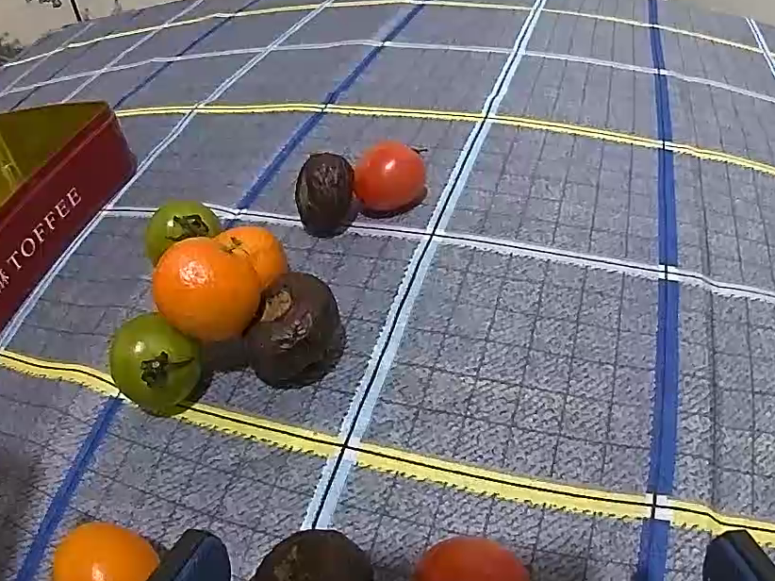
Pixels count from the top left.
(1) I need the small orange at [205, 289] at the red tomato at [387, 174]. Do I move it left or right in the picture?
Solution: right
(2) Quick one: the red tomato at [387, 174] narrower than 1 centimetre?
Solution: no
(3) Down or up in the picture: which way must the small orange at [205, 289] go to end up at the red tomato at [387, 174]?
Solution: up
